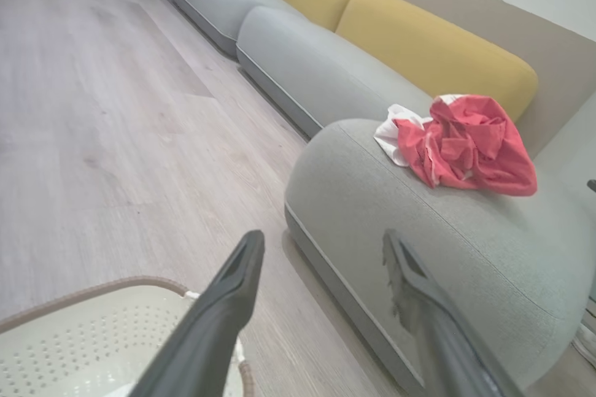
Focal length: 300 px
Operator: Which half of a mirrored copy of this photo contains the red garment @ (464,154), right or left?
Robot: left
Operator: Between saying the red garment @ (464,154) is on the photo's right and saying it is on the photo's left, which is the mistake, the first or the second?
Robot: the second
